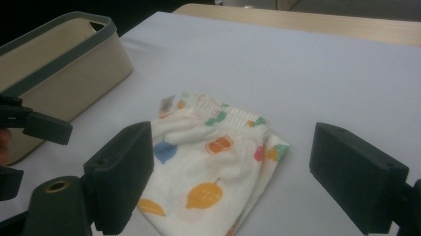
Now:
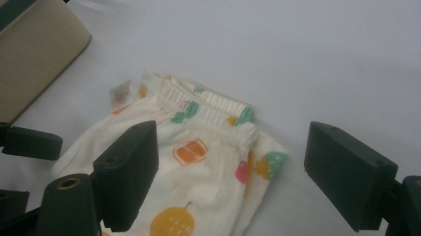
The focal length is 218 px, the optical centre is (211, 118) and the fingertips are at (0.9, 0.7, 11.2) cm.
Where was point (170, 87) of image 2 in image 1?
[205, 101]
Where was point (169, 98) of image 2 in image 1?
[204, 109]
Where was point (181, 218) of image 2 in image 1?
[212, 189]
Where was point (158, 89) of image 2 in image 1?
[195, 103]
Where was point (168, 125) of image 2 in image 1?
[202, 127]
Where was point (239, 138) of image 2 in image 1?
[256, 133]
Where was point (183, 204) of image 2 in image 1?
[213, 180]
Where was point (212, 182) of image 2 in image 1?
[236, 164]
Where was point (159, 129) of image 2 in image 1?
[195, 130]
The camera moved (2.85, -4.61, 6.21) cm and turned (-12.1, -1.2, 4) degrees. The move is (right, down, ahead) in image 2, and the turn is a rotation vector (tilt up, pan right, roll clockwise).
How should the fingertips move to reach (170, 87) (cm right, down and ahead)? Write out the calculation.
In image 1: (205, 101)
Lens distortion: small
Without the rotation = (205, 101) rotated by (12.1, 1.2, -4) degrees = (207, 54)
Shift in x = 207 - 170 = 37 px
Pixels from centre = 207 - 211 = -4 px
Depth = (focal length * move right - pixels from centre * move ahead) / shift = (218 * 2.85 - (-4) * 6.21) / 37 = (621.3 - (-24.84)) / 37 = 646.14 / 37 = 17.5 cm
Right of the camera = (x - centre x) * depth / focal length = (170 - 211) * 17.5 / 218 = -3.3 cm
Down from the camera = (y - centre y) * depth / focal length = (87 - 118) * 17.5 / 218 = -2.5 cm
Offset = (right, down, depth) - fingertips = (-3.3, -2.5, 17.5) - (0.9, 0.7, 11.2) = (-4.2, -3.2, 6.3) cm
Would the fingertips close on that exact spot? no
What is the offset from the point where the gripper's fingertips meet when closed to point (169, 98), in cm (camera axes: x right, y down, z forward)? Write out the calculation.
In image 1: (204, 109)
Lens distortion: small
Without the rotation = (204, 109) rotated by (12.1, 1.2, -4) degrees = (206, 62)
Shift in x = 206 - 169 = 37 px
Pixels from centre = 206 - 211 = -5 px
Depth = (focal length * move right - pixels from centre * move ahead) / shift = (218 * 2.85 - (-5) * 6.21) / 37 = (621.3 - (-31.05)) / 37 = 652.35 / 37 = 17.6 cm
Right of the camera = (x - centre x) * depth / focal length = (169 - 211) * 17.6 / 218 = -3.4 cm
Down from the camera = (y - centre y) * depth / focal length = (98 - 118) * 17.6 / 218 = -1.6 cm
Offset = (right, down, depth) - fingertips = (-3.4, -1.6, 17.6) - (0.9, 0.7, 11.2) = (-4.3, -2.3, 6.4) cm
Would the fingertips close on that exact spot? no
